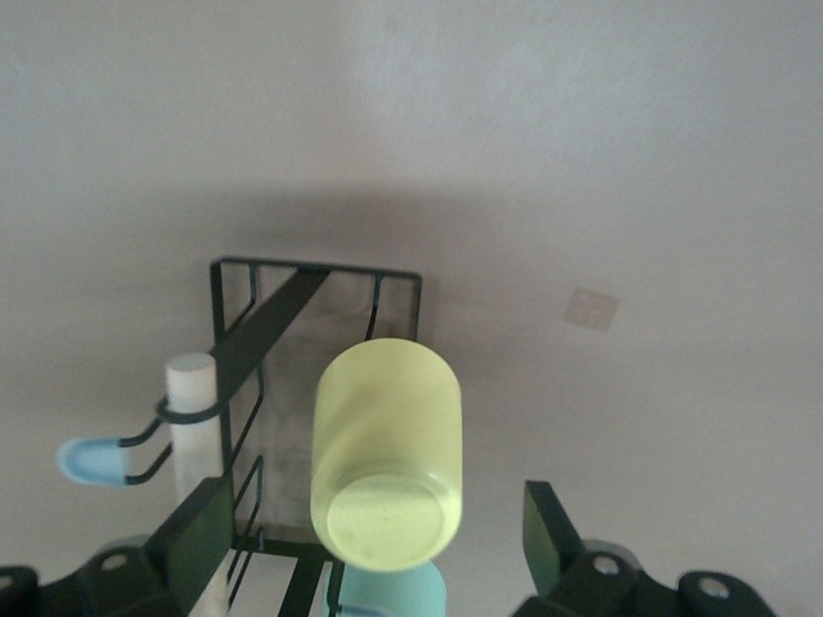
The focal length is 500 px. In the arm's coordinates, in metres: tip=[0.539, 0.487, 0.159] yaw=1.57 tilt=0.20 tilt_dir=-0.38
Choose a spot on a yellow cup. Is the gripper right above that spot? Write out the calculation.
Yellow cup: pixel (386, 444)
Where the gripper would land: (395, 424)
Gap right in the picture ≈ -0.002 m
Gap up in the picture ≈ -0.005 m
Picture right, in the arm's axes = (cos(yaw), sin(yaw)) = (cos(1.57), sin(1.57)) = (0.001, 1.000)
Picture up, in the arm's axes = (-sin(yaw), cos(yaw)) = (-1.000, 0.001)
Move = gap right × picture right + gap up × picture up = -0.002 × (0.001, 1.000) + (-0.005) × (-1.000, 0.001) = (0.005, -0.002) m
Goal = tip + move = (0.539, 0.487) + (0.005, -0.002) = (0.544, 0.485) m
Distance to move = √(0.005² + (-0.002)²) = 0.005 m
Lined up (within 0.02 m)? 0.005 < 0.02, so yes
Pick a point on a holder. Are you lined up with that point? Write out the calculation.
Holder: pixel (316, 273)
Where the gripper would land: (395, 424)
Gap right in the picture ≈ -0.057 m
Gap up in the picture ≈ 0.039 m
Picture right, in the arm's axes = (cos(yaw), sin(yaw)) = (cos(1.57), sin(1.57)) = (0.001, 1.000)
Picture up, in the arm's axes = (-sin(yaw), cos(yaw)) = (-1.000, 0.001)
Move = gap right × picture right + gap up × picture up = -0.057 × (0.001, 1.000) + 0.039 × (-1.000, 0.001) = (-0.039, -0.057) m
Goal = tip + move = (0.539, 0.487) + (-0.039, -0.057) = (0.500, 0.430) m
Distance to move = √((-0.039)² + (-0.057)²) = 0.069 m
Lined up (within 0.02 m)? 0.069 ≥ 0.02, so no
